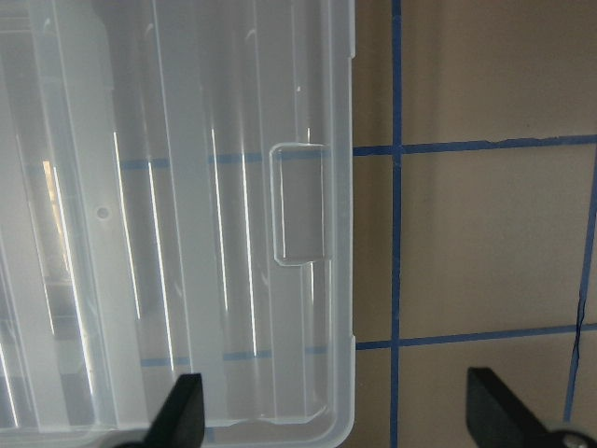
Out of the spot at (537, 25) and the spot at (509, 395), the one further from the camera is the spot at (537, 25).
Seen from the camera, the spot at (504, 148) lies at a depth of 19.3 inches.
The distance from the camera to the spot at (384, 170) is 19.2 inches.
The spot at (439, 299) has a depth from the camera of 20.8 inches.
